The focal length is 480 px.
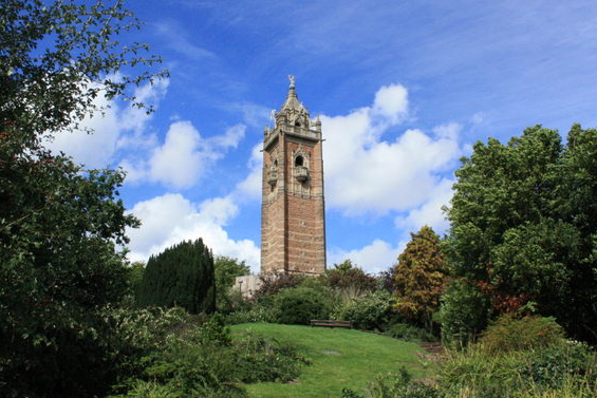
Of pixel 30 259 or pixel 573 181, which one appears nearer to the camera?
pixel 30 259

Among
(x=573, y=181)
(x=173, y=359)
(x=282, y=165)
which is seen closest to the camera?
(x=173, y=359)

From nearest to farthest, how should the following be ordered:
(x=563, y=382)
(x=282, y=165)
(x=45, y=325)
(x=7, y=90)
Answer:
1. (x=45, y=325)
2. (x=7, y=90)
3. (x=563, y=382)
4. (x=282, y=165)

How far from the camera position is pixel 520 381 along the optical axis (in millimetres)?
8448

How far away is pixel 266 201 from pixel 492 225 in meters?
34.1

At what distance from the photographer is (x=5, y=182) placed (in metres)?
4.36

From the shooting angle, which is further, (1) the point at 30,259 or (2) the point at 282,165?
(2) the point at 282,165

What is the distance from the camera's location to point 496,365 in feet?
33.0

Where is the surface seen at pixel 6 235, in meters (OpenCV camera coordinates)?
(-2.70, 0.34, 4.48)

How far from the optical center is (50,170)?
16.0 ft

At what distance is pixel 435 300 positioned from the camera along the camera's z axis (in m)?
22.9

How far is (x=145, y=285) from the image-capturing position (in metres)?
22.1

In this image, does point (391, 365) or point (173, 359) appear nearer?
point (173, 359)

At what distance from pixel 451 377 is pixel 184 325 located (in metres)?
8.08

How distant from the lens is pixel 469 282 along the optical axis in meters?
16.4

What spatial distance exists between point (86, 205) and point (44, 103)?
136cm

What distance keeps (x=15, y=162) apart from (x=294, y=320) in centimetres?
1884

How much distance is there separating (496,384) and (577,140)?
9050mm

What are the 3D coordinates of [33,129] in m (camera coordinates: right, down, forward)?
(-2.86, -0.75, 5.20)

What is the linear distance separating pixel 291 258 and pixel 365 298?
65.5 feet

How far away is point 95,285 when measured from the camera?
5.92 m

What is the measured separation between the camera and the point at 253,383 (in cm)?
1042

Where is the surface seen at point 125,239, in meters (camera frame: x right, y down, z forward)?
(-2.06, 0.48, 5.72)
